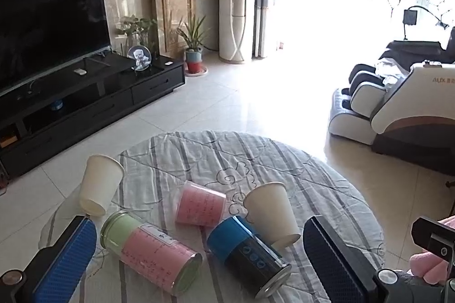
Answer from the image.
(1) To approach the pink cup at pixel column 202, row 206 from the side away from the white paper cup at pixel column 103, row 172, do I come in from the left or right, in the camera view?
Solution: right
(2) If you removed whichever of the pink cup at pixel column 202, row 206 or the white paper cup at pixel column 103, row 172 is further left in the image, which would remain?
Solution: the pink cup
